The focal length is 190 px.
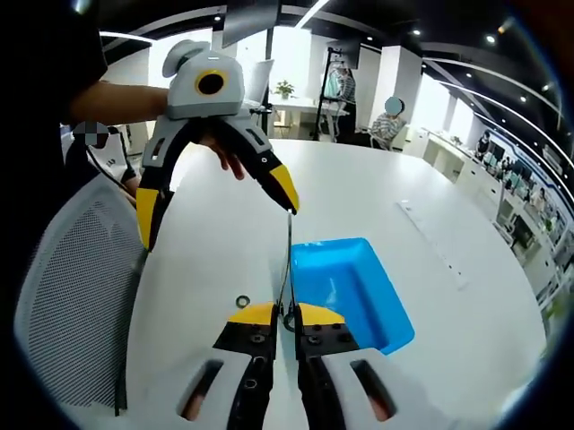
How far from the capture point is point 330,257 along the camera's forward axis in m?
0.27

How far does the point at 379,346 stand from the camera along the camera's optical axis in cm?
18.4

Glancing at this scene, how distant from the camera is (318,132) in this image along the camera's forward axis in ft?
7.23

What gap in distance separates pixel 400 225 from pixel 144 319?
520 mm

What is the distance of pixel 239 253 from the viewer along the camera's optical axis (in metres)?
0.29

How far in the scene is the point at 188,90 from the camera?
122 mm

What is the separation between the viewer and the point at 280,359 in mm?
176

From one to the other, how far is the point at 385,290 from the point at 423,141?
10.335 feet

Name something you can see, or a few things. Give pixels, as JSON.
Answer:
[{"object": "tweezers", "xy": [289, 260]}]

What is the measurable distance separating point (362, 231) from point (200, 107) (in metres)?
0.34

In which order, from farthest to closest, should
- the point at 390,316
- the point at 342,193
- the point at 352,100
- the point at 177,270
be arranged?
the point at 352,100
the point at 342,193
the point at 177,270
the point at 390,316

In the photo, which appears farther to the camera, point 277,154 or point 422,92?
point 422,92

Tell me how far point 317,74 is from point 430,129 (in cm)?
312.3

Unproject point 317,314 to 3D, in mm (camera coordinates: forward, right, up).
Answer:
(92, 16, -51)

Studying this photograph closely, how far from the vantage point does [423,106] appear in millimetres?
3048

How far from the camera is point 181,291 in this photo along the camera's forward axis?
224 millimetres

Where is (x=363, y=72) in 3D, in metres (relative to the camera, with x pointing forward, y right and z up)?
(2.883, 1.610, 3.134)

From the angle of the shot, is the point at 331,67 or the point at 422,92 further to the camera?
the point at 422,92
